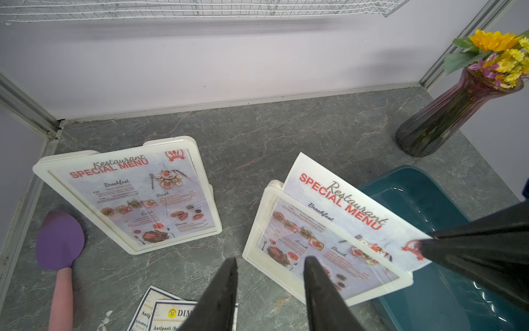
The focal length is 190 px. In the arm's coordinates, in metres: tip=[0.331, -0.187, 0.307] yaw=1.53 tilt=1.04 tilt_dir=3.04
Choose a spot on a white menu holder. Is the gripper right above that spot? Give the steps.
White menu holder: pixel (258, 221)
Going straight down, the gripper lands at: (250, 283)
Offset right in the picture ≈ 0.003 m
Offset up in the picture ≈ 0.064 m
Picture right, in the arm's axes = (cos(yaw), sin(yaw)) = (cos(1.53), sin(1.53)) = (0.041, 0.999)
Picture up, in the arm's axes = (-sin(yaw), cos(yaw)) = (-0.999, 0.041)
Move = offset right × picture right + offset up × picture up = 0.003 × (0.041, 0.999) + 0.064 × (-0.999, 0.041) = (-0.064, 0.006) m
Goal = tip + move = (0.331, -0.187) + (-0.064, 0.006) = (0.267, -0.181) m
Length of the move = √((-0.064)² + 0.006²) = 0.064 m
Lined up (within 0.02 m)? 0.064 ≥ 0.02, so no
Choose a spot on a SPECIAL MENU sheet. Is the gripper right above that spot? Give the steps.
SPECIAL MENU sheet: pixel (337, 194)
Going straight down, the gripper lands at: (250, 283)
Offset right in the picture ≈ 0.070 m
Offset up in the picture ≈ 0.059 m
Picture right, in the arm's axes = (cos(yaw), sin(yaw)) = (cos(1.53), sin(1.53)) = (0.041, 0.999)
Picture up, in the arm's axes = (-sin(yaw), cos(yaw)) = (-0.999, 0.041)
Move = offset right × picture right + offset up × picture up = 0.070 × (0.041, 0.999) + 0.059 × (-0.999, 0.041) = (-0.056, 0.072) m
Goal = tip + move = (0.331, -0.187) + (-0.056, 0.072) = (0.275, -0.115) m
Length of the move = √((-0.056)² + 0.072²) = 0.091 m
Lined up (within 0.02 m)? 0.091 ≥ 0.02, so no
